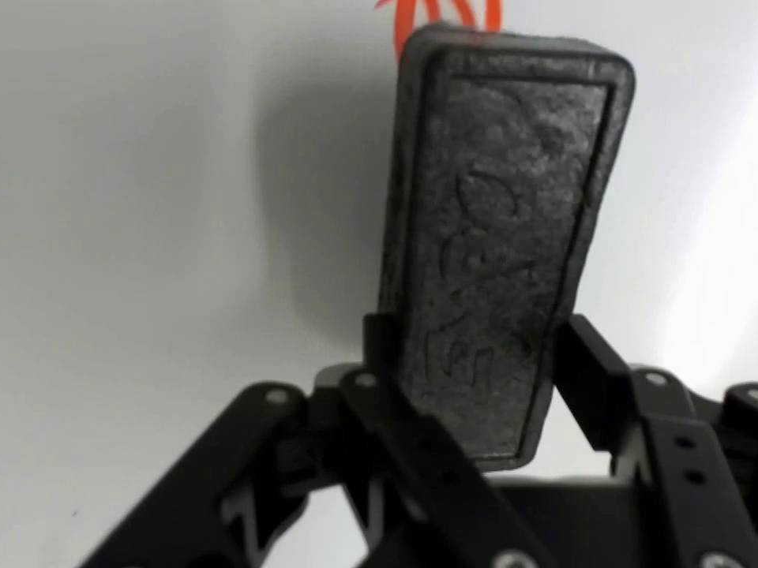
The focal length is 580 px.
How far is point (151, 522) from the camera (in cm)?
8.4
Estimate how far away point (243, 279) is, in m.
0.229
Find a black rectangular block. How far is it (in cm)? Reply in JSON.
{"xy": [514, 101], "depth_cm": 13.0}
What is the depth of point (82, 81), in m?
0.201
